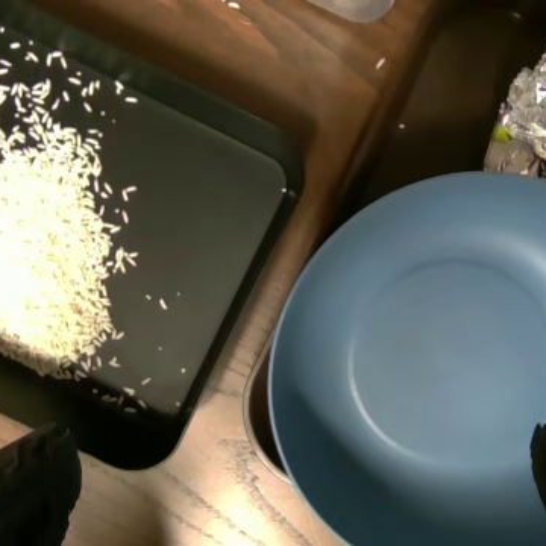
Lateral shift needed to align the end effector with the dark blue plate located at (483,317)?
Answer: 10.2 cm to the right
how much do i slide the jaws over and up or down so they're lined up on the black tray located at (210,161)
Answer: 5.1 cm to the left, 0.9 cm up
What's the depth of the black tray in this frame?
Answer: about 27.1 cm
What's the remaining forward stroke to the dark blue plate located at (483,317)?
Answer: about 16.8 cm
